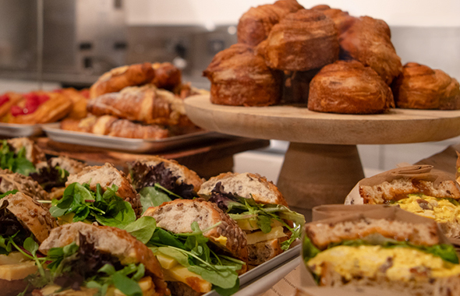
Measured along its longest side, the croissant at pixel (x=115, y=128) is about 16.1 centimeters.
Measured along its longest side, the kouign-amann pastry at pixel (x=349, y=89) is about 9.4 centimeters.
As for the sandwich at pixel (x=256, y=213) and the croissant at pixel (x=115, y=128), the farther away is the croissant.
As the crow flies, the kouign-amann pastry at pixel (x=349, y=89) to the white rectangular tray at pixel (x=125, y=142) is 32.4 centimeters.
